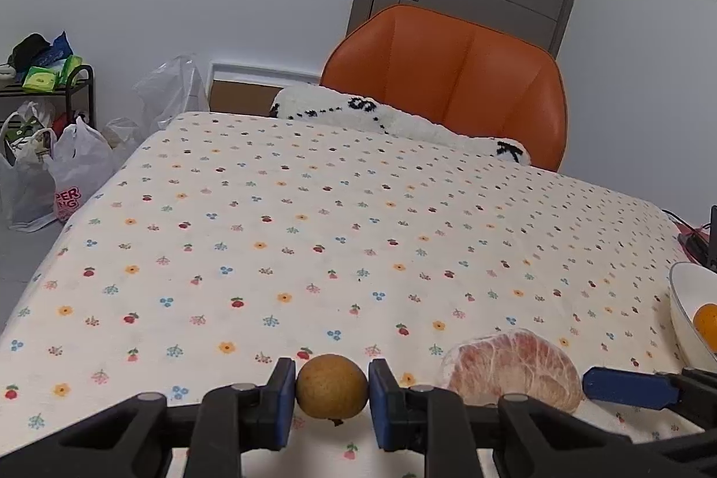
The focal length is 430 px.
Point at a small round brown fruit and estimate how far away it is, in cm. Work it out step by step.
Pixel: (330, 382)
Edges: (328, 418), (336, 354)
Span in the image = √((336 − 328)² + (418 − 354)²) = 64 px
Real span ≈ 2.3 cm
Depth = focal length × real span / span in the image = 430 × 2.3 / 64 = 15.5 cm
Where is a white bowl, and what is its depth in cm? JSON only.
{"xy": [696, 286], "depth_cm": 30.4}
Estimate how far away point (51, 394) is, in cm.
15.3
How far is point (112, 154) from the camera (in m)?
1.290
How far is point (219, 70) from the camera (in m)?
1.511
